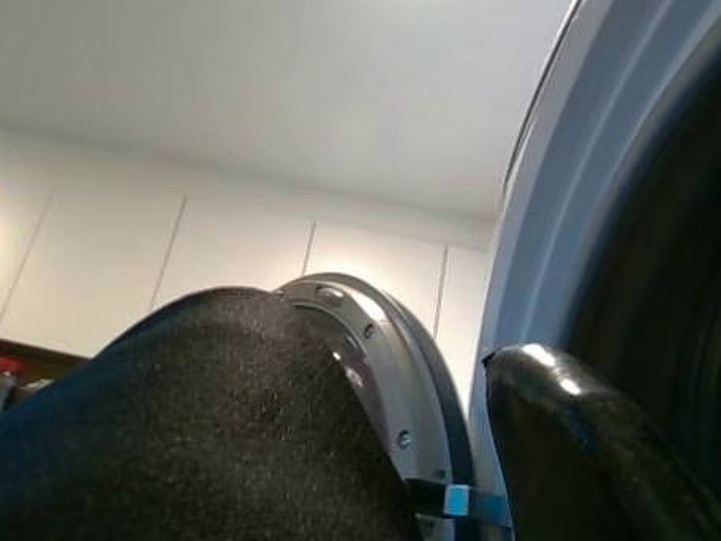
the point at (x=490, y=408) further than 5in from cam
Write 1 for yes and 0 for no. 0
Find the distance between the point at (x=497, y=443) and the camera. 9.8cm
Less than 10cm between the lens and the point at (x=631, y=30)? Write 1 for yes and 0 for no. 0
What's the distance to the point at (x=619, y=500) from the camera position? 6.7cm
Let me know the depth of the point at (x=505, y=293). 31.2cm
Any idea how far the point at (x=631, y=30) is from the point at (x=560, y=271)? 10.4cm
